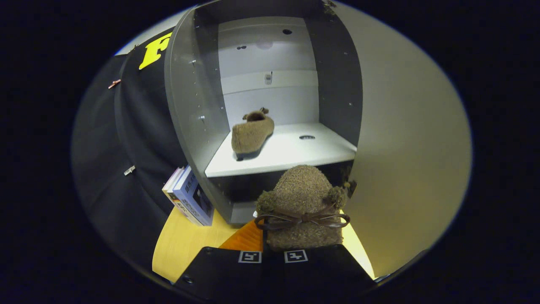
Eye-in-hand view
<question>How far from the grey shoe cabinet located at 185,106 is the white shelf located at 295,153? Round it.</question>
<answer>~9 inches.</answer>
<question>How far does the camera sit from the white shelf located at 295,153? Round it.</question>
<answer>~11 inches.</answer>
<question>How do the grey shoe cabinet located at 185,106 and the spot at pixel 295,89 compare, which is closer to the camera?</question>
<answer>The grey shoe cabinet located at 185,106.</answer>
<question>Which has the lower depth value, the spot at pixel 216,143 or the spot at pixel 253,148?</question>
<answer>The spot at pixel 253,148.</answer>
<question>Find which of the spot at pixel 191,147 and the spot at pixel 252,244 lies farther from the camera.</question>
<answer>The spot at pixel 191,147.</answer>
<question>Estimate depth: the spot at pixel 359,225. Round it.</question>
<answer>~10 inches.</answer>
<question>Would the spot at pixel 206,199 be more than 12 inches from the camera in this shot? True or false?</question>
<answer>True.</answer>
